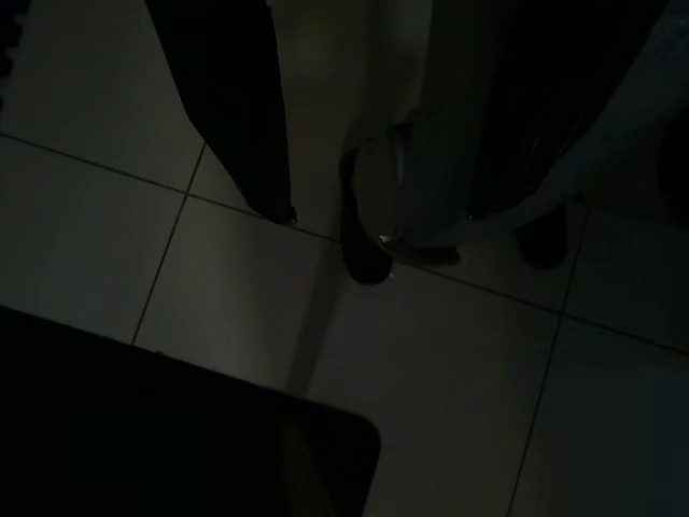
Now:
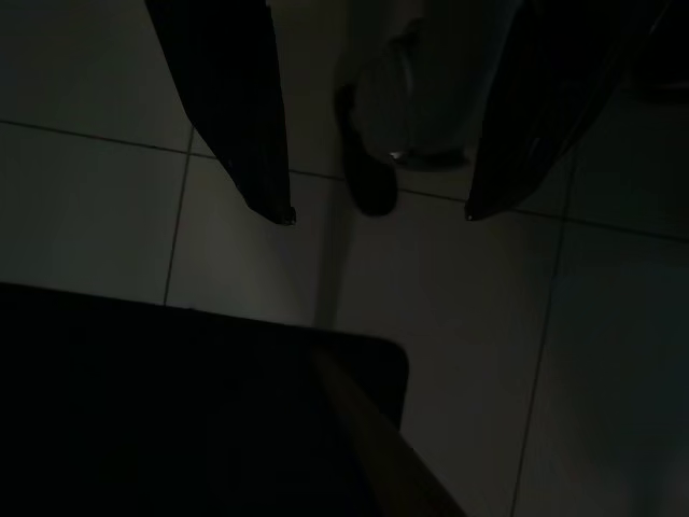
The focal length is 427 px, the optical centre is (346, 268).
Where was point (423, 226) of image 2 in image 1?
[414, 301]
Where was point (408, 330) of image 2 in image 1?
[385, 409]
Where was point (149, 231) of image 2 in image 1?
[131, 265]
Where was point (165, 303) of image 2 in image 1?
[133, 343]
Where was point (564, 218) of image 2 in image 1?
[562, 312]
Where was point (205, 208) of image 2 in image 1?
[192, 251]
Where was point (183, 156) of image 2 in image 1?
[180, 196]
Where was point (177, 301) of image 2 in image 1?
[146, 343]
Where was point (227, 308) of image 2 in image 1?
[197, 358]
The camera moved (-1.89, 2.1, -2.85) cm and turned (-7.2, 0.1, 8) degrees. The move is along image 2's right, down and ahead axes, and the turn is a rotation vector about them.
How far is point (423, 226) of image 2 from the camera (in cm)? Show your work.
Match in image 1: (414, 301)
Lens distortion: small
With the camera's turn undone = (414, 301) rotated by (7.2, -0.1, -8) degrees = (413, 238)
Shift in y = 238 - 226 = 12 px
Pixels from centre = 238 - 268 = -30 px
Depth = (focal length * move down - pixels from centre * move ahead) / shift = (427 * 2.1 - (-30) * (-2.85)) / 12 = (896.7 - 85.5) / 12 = 811.2 / 12 = 67.6 cm
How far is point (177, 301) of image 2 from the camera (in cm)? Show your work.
Match in image 1: (146, 343)
Lens distortion: small
With the camera's turn undone = (146, 343) rotated by (7.2, -0.1, -8) degrees = (157, 315)
Shift in x = 157 - 177 = -20 px
Pixels from centre = 157 - 346 = -189 px
Depth = (focal length * move right - pixels from centre * move ahead) / shift = (427 * (-1.89) - (-189) * (-2.85)) / (-20) = (-807.03 - 538.65) / (-20) = -1345.68 / (-20) = 67.3 cm
